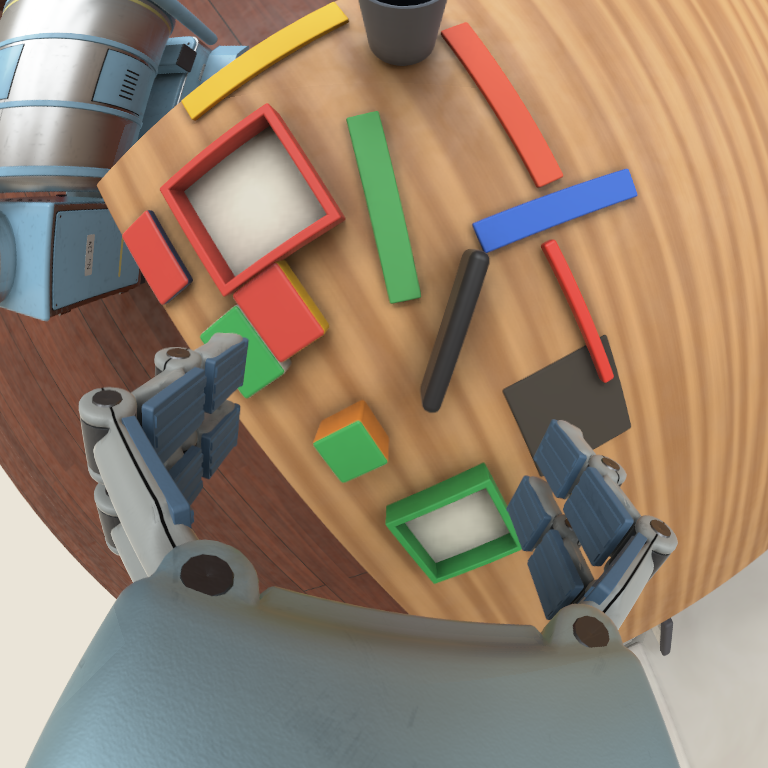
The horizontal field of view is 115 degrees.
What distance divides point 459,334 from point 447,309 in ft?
0.11

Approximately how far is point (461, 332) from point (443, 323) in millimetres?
31

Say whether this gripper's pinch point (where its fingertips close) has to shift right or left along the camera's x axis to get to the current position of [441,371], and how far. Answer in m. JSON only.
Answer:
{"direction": "right", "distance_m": 0.047}

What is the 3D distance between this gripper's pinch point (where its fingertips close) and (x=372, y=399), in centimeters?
24.4

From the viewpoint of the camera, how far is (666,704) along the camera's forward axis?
66.5 cm

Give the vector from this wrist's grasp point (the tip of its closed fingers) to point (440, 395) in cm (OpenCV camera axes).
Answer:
(4.7, -0.9, 18.6)

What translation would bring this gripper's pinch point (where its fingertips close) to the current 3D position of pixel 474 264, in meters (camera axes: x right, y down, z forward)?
(0.070, -0.115, 0.143)

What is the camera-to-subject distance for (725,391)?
37.2cm

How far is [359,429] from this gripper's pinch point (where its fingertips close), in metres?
0.20

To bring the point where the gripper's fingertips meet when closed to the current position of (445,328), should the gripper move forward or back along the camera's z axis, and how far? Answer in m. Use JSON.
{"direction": "forward", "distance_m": 0.175}

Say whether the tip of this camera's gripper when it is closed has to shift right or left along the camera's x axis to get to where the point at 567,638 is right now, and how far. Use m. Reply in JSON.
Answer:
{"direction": "right", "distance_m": 0.027}

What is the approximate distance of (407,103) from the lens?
28.2 cm

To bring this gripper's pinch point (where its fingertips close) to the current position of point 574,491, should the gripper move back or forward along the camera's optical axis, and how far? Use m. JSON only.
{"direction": "back", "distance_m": 0.034}

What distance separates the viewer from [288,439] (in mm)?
413

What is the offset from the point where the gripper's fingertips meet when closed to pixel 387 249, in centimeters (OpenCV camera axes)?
(0.1, -13.9, 18.0)

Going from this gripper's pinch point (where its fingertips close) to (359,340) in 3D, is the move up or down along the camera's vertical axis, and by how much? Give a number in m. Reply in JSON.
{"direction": "up", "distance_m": 0.061}

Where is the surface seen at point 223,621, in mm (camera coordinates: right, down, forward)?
(-20, 29, 38)

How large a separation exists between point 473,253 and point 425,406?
0.14m

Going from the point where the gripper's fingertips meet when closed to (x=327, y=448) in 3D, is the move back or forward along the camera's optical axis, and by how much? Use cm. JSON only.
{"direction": "forward", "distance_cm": 20.9}

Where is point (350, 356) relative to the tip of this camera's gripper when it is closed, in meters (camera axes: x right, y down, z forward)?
(-0.035, -0.046, 0.227)
